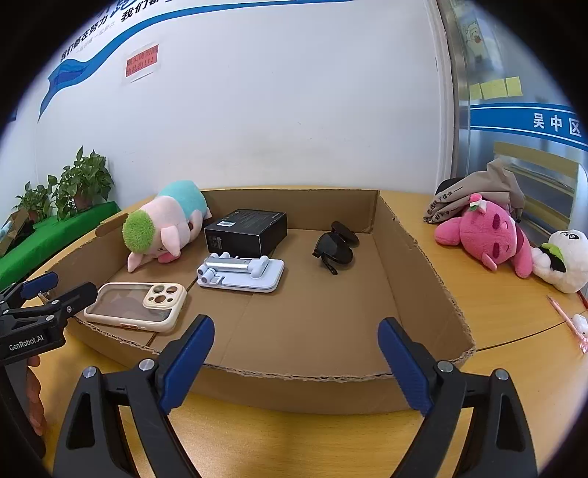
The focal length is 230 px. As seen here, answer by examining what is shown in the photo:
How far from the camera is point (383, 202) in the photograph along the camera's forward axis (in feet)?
1.095

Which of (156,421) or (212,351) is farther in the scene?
(212,351)

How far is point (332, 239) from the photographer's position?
0.314m

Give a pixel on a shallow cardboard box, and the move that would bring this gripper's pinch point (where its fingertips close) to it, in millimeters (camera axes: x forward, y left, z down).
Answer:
(430, 274), offset (31, -109, -21)

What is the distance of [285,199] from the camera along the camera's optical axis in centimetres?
40.4

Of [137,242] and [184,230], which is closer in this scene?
[137,242]

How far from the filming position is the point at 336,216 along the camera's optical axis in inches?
16.03

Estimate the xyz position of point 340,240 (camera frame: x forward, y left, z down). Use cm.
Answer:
(33.0, -6.7, -2.1)

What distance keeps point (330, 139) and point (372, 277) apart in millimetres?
690

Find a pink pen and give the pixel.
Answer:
(568, 322)

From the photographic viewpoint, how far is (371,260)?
0.328m

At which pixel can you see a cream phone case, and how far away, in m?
[138,303], 0.230 m

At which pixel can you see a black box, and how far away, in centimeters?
[248, 232], 31.1 centimeters

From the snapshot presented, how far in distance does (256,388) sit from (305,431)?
60 mm

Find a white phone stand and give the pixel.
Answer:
(243, 274)

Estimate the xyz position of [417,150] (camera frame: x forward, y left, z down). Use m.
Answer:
(0.762, -0.502, -0.430)

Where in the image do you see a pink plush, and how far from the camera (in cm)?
[489, 234], 27.9 cm

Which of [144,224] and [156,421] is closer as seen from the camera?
[156,421]

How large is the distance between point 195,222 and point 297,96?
2.240ft

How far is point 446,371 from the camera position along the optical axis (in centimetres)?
6.2

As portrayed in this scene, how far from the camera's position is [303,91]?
702 millimetres

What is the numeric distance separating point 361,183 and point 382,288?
0.697 m

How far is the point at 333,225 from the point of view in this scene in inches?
14.86
